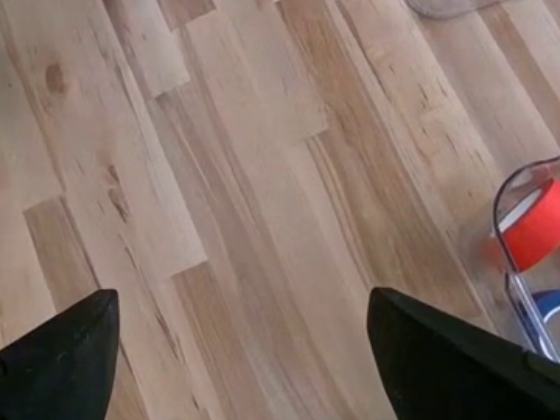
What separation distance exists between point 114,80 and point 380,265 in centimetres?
26.5

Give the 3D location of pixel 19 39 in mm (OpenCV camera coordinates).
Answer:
(-237, -156, 430)

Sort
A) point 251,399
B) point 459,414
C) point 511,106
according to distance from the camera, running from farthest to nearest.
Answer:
point 511,106 → point 251,399 → point 459,414

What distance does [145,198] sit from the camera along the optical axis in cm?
39.9

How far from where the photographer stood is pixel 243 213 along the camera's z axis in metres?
0.394

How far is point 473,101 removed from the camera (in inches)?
15.89

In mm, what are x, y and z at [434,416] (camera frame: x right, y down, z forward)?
(25, 34, 86)

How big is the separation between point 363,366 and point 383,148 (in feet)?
0.532

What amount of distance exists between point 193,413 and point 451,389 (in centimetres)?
32.5

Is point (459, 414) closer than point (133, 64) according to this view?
Yes

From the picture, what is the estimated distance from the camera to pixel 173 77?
417mm

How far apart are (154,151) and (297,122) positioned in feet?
0.386

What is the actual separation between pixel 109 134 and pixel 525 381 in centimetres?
39.2

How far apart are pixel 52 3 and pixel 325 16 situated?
0.245m

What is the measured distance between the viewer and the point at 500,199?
380mm

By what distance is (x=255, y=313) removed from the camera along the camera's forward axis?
380mm

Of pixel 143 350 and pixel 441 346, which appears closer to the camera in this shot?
pixel 441 346

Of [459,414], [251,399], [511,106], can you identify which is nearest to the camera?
[459,414]

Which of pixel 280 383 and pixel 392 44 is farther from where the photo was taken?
pixel 392 44

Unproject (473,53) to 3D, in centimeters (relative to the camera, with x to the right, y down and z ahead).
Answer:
(14.5, -11.9, 41.1)

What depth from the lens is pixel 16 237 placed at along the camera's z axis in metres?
0.397

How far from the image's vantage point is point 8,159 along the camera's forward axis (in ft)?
1.343

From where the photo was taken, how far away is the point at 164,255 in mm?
390
